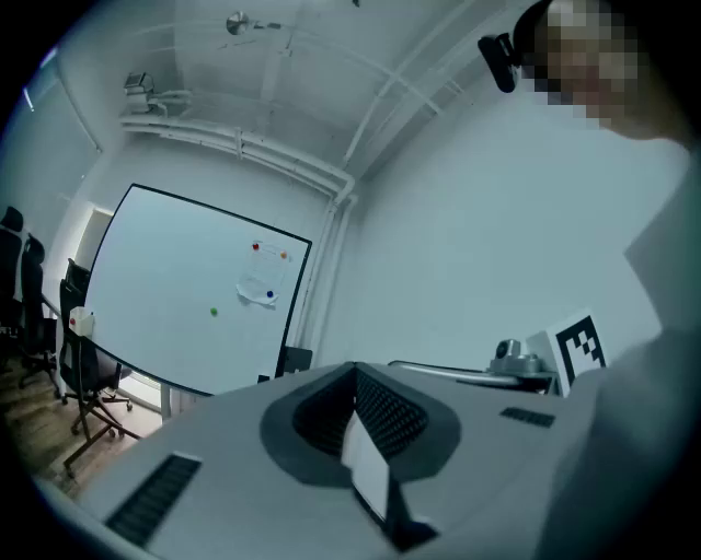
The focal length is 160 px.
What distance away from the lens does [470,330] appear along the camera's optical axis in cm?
67.5

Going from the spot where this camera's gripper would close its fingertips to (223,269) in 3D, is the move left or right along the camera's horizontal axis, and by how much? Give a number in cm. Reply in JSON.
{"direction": "left", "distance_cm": 60.8}

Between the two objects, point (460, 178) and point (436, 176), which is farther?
point (436, 176)

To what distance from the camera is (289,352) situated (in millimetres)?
1358

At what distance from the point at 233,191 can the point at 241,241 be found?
1304mm

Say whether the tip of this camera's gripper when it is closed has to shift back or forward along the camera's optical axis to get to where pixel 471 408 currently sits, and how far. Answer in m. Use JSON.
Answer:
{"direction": "back", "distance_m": 0.061}

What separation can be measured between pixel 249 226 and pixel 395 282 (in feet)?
3.408

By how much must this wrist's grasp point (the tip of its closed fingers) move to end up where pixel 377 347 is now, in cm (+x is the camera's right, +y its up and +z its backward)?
(19.2, -45.2, -108.8)

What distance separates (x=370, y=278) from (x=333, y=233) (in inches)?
31.35

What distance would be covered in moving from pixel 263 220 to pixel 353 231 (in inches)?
42.43

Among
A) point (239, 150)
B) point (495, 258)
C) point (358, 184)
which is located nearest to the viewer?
point (495, 258)

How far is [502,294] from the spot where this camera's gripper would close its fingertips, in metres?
0.819

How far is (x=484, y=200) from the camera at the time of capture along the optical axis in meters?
0.742

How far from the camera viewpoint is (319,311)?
1.667 meters

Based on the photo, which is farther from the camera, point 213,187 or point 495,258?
point 213,187

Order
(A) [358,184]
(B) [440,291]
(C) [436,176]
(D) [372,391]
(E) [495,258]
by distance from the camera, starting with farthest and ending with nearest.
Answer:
(A) [358,184], (C) [436,176], (B) [440,291], (E) [495,258], (D) [372,391]

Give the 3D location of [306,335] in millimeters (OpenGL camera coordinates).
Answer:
(-453, -550, -1596)

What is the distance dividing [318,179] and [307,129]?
0.901m

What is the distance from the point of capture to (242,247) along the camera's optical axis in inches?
28.51

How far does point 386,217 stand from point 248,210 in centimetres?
146.7

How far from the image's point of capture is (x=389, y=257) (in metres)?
1.406

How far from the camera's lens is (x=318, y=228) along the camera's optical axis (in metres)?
1.865

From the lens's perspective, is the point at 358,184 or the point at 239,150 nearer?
the point at 239,150

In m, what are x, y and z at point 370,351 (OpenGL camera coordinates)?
(0.156, -0.562, -1.247)

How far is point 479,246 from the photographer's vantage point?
73.8 centimetres

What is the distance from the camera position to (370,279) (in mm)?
1552

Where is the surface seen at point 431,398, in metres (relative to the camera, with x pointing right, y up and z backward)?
(0.036, -0.053, -0.061)
